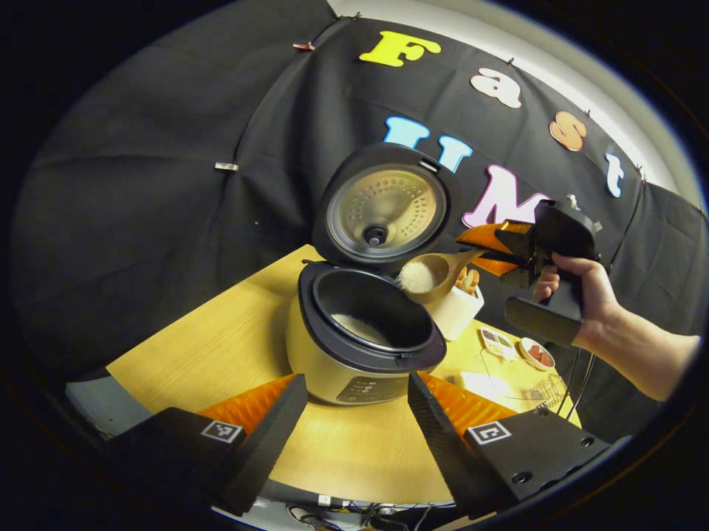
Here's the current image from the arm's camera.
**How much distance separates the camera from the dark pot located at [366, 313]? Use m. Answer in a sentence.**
The dark pot located at [366, 313] sits about 0.466 m away.

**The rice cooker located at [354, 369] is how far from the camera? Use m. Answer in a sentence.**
It's about 0.246 m away.

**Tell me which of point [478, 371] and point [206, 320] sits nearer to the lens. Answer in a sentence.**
Point [206, 320] is nearer the lens.

